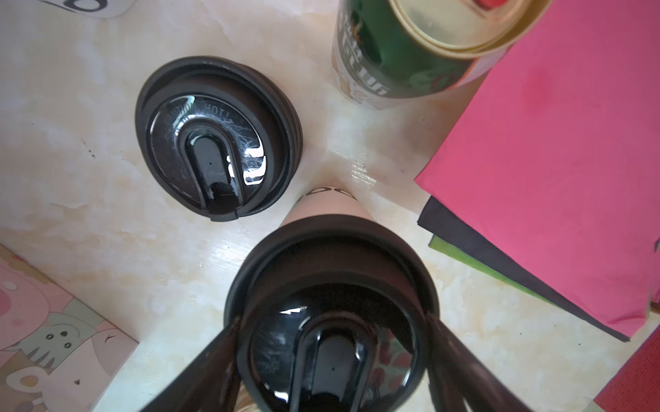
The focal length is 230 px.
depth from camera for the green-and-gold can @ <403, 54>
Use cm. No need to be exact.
Maybe 7 centimeters.
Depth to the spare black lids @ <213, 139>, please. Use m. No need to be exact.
Somewhere near 0.12 meters.
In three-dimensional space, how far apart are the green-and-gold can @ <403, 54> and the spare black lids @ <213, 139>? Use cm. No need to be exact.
Roughly 10 centimeters in a straight line.
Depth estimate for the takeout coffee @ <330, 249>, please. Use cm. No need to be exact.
Depth: 8 centimeters.
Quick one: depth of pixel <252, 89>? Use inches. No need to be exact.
Roughly 5 inches from the viewpoint.
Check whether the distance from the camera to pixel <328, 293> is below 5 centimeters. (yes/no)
No.
